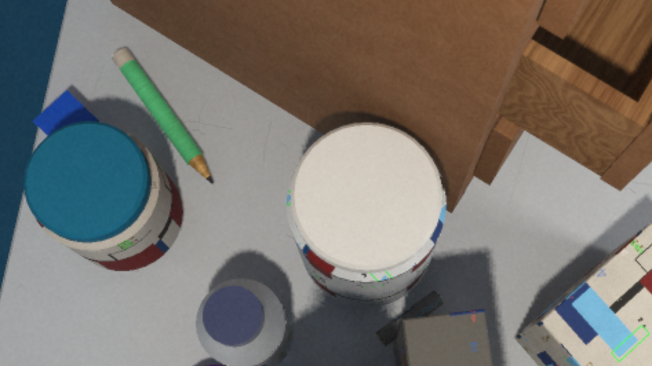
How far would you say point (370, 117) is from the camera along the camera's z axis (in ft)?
1.857

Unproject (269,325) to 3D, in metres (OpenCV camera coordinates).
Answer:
(-0.029, 0.075, 0.553)

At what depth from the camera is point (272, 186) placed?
66.1 cm

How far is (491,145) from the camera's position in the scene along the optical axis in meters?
0.565

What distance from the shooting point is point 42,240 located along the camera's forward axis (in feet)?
2.160

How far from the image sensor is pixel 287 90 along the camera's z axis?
0.621m

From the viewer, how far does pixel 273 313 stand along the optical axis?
55.8 centimetres

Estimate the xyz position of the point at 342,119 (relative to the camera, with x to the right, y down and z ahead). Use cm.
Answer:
(1.0, -3.7, 60.4)

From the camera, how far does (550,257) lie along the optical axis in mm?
643

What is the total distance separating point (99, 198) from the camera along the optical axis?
0.558m

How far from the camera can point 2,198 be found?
1.384m
